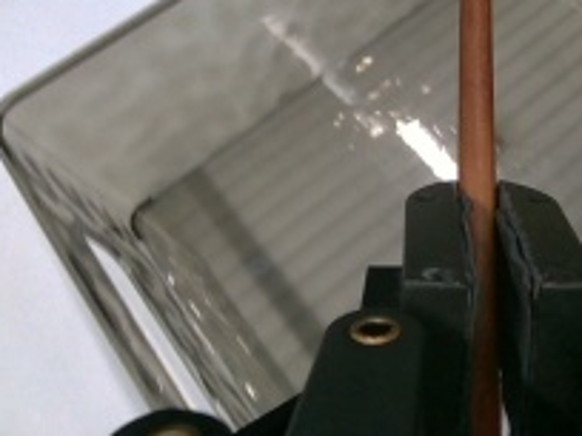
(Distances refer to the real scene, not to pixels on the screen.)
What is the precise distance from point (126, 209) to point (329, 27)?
0.106m

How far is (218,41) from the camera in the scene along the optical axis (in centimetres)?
22.3

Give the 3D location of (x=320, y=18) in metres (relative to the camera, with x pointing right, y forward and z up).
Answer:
(0.012, 0.241, 0.078)

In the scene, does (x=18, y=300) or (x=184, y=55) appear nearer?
(x=184, y=55)

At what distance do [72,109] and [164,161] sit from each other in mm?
48

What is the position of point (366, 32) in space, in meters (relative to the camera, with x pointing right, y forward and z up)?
(0.032, 0.261, 0.079)

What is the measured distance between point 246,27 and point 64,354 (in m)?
0.136

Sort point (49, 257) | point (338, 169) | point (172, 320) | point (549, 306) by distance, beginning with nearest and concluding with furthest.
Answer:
point (549, 306) < point (172, 320) < point (338, 169) < point (49, 257)

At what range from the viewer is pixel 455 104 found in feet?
0.794

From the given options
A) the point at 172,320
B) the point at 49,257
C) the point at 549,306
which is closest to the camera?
the point at 549,306

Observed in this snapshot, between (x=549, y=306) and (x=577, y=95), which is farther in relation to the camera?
(x=577, y=95)

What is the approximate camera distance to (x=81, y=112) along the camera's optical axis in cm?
21.4

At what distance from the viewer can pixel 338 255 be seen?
0.231 m

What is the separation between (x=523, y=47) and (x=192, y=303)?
6.52 inches

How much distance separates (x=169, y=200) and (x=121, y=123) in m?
0.044

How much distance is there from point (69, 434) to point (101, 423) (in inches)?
0.44

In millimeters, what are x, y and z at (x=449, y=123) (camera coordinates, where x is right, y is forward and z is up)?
(63, 239, 38)

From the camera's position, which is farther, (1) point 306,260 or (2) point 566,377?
(1) point 306,260

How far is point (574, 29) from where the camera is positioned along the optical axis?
24.0cm

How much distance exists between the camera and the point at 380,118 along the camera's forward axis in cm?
24.9

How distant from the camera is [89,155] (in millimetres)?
228

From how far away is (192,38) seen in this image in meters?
0.216

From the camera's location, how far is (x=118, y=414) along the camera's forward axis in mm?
232
